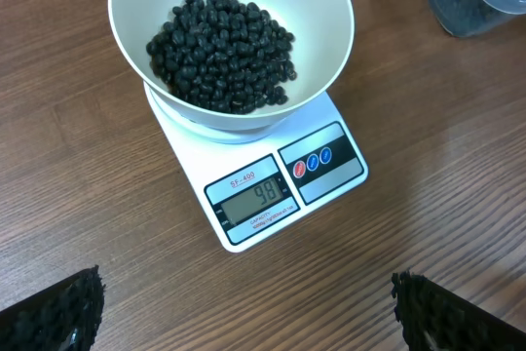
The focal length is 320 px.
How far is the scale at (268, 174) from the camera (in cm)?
29.6
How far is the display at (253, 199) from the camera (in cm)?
27.7
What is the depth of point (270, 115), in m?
0.199
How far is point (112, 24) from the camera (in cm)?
19.4
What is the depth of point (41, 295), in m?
0.073
